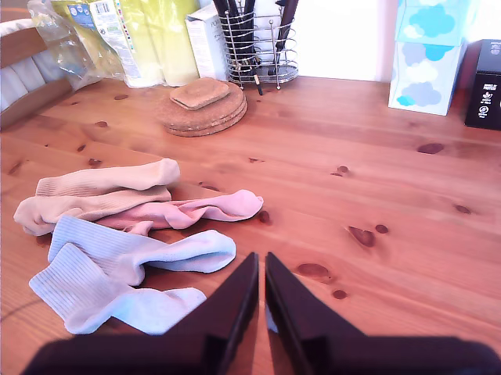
Question: I'm about to grab the cork coasters. How wide is it (centimetres)? Just the number.
Answer: 17.2

Question: What depth would a depth sensor at the camera report for the cork coasters (centimetres)? Just the number.
Answer: 67.8

